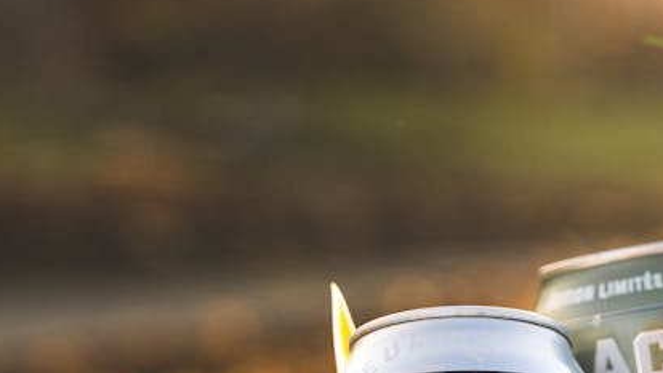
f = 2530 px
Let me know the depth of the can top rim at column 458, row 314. It's 598 millimetres away.
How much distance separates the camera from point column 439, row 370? It's roughly 589 millimetres from the lens.
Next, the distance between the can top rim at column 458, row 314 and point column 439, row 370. I get 17 millimetres.
